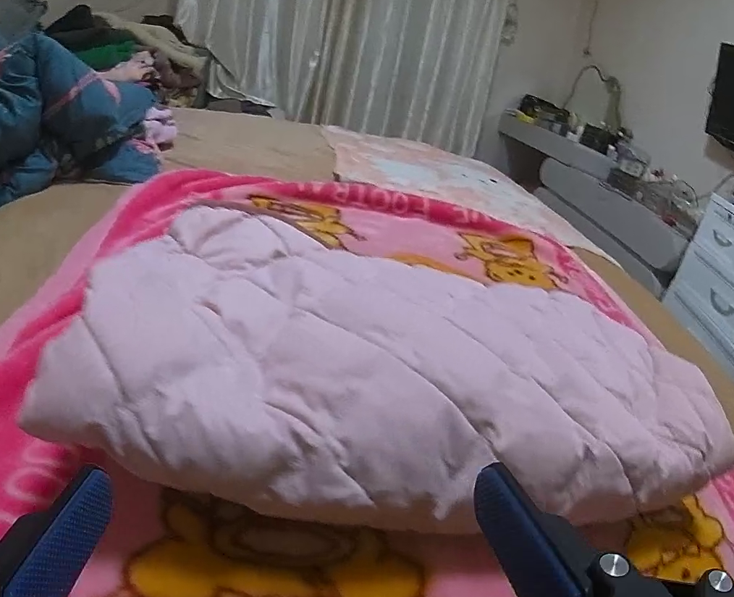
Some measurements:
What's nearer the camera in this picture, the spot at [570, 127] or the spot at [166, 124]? the spot at [166, 124]
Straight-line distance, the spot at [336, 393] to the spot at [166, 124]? 1109 mm
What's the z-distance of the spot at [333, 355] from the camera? 258 mm
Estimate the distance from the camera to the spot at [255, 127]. 1501 mm
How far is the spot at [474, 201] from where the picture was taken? 1179 mm
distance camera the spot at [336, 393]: 236 mm
